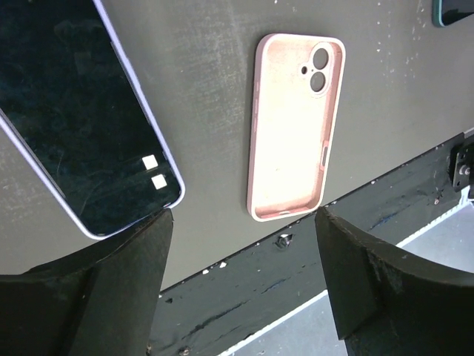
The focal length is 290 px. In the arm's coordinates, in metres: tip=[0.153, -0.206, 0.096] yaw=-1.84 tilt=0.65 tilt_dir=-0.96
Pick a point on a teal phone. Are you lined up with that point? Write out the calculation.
Teal phone: pixel (455, 14)
Spot straight below the gripper: (194, 166)
Gap right in the image ≈ 0.252 m
Gap up in the image ≈ 0.112 m
Image right, in the arm's axes = (cos(yaw), sin(yaw)) = (cos(-1.84), sin(-1.84)) = (-0.266, -0.964)
Image up, in the arm's axes = (-sin(yaw), cos(yaw)) = (0.964, -0.266)
Move = gap right × image right + gap up × image up = 0.252 × (-0.266, -0.964) + 0.112 × (0.964, -0.266) = (0.041, -0.273) m
New position = tip + move = (0.153, -0.206) + (0.041, -0.273) = (0.194, -0.479) m
Distance to move = √(0.041² + (-0.273)²) = 0.276 m
Lined up (within 0.02 m)? 0.276 ≥ 0.02, so no
